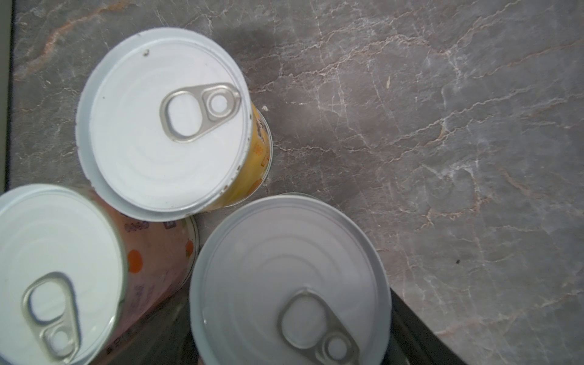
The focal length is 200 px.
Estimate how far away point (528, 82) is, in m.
0.134
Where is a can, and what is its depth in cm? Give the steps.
Pixel: (173, 136)
Endpoints: (145, 31), (192, 213)
Apparent size = √((192 − 145)² + (213 − 31)²) = 188 px
Actual size ≈ 7.6 cm
Depth = focal length × actual size ÷ apparent size = 200 × 7.6 ÷ 188 = 8.1 cm
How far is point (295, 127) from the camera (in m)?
0.142
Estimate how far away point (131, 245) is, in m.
0.090
